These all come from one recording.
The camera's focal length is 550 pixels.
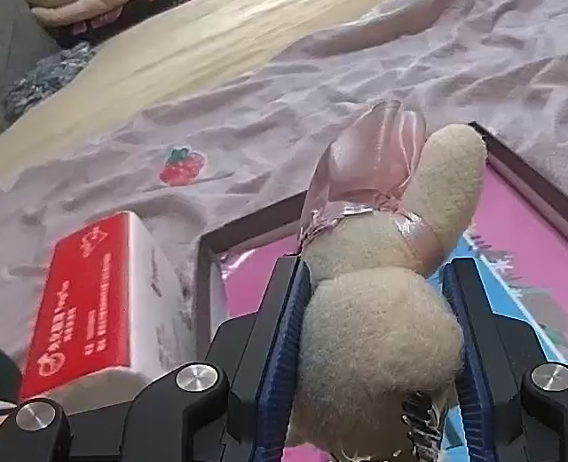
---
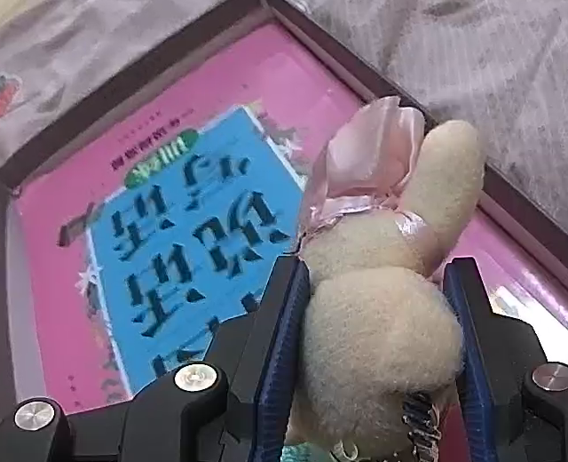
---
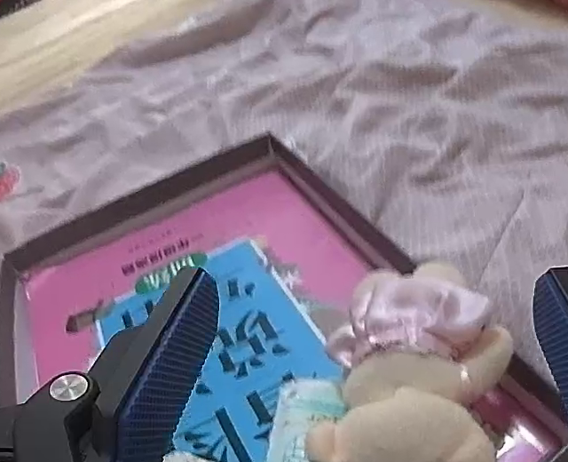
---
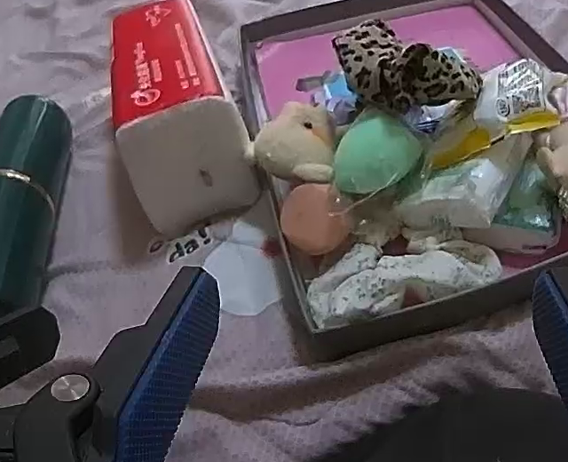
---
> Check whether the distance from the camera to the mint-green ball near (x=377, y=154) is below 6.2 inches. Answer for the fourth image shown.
No
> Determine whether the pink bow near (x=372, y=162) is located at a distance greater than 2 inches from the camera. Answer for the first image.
Yes
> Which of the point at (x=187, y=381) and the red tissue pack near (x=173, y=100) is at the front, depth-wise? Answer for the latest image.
The point at (x=187, y=381) is in front.
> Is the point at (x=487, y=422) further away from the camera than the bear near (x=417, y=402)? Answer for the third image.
Yes
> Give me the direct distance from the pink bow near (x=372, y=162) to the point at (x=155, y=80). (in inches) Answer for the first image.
I'd say 37.9 inches.
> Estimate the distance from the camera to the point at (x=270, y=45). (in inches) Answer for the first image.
The point at (x=270, y=45) sits about 36.1 inches away.
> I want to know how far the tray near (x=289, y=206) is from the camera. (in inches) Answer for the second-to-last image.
Depth: 14.5 inches.
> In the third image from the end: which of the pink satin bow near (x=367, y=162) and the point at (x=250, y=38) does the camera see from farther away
Farther: the point at (x=250, y=38)
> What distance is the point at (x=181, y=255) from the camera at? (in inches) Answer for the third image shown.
Looks like 14.2 inches.
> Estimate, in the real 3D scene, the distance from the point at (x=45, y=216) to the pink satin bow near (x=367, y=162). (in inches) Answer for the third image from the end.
It's about 10.2 inches.
